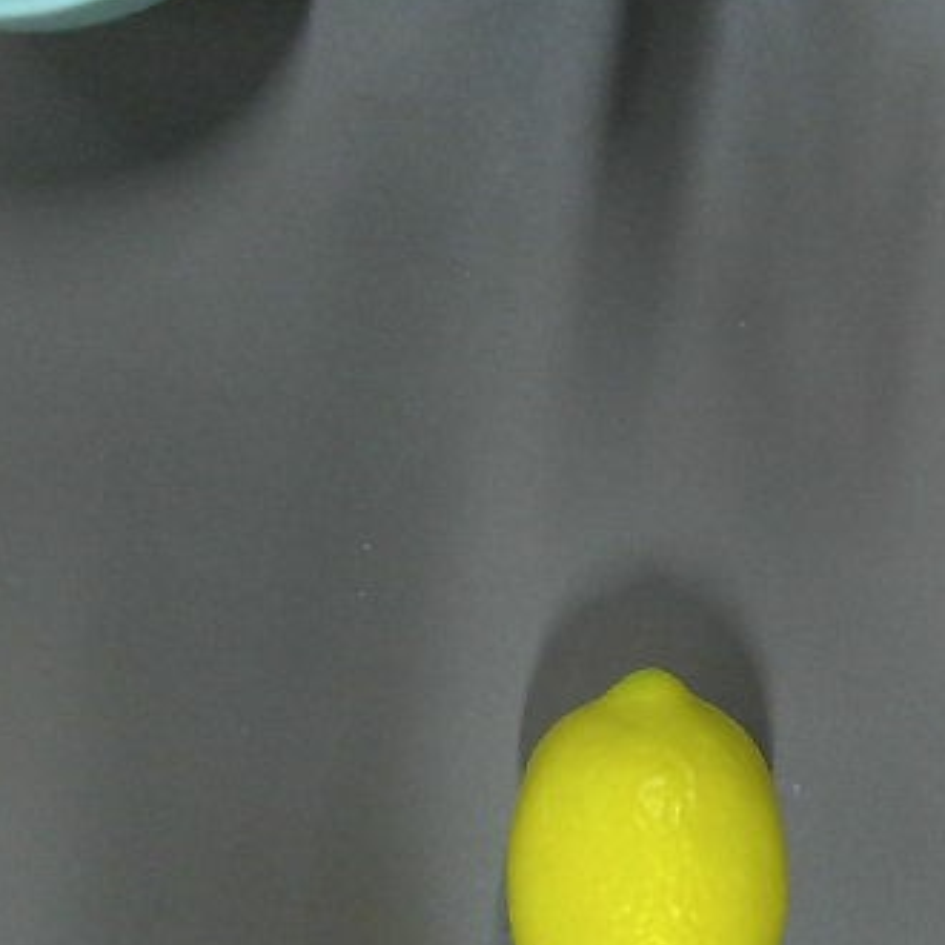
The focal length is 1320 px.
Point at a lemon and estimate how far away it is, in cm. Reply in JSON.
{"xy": [648, 849], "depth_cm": 27.8}
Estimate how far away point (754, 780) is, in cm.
29.7
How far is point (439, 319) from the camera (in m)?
0.34
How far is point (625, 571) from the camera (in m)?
0.34
